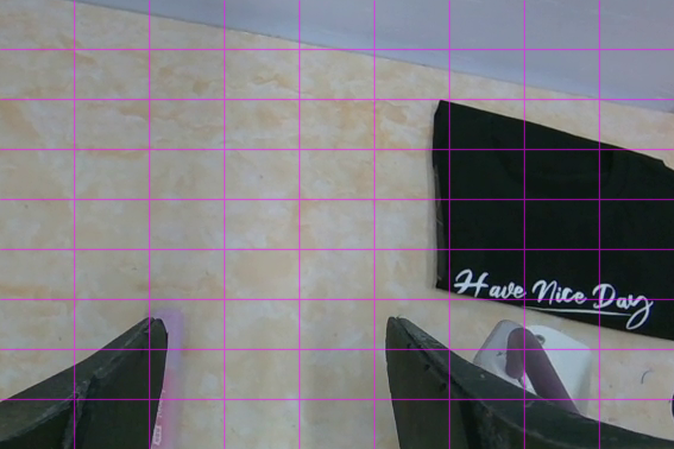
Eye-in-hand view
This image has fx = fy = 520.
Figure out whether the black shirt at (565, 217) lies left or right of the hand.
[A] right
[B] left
A
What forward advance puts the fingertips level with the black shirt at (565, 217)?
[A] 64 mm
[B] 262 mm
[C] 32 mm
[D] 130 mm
B
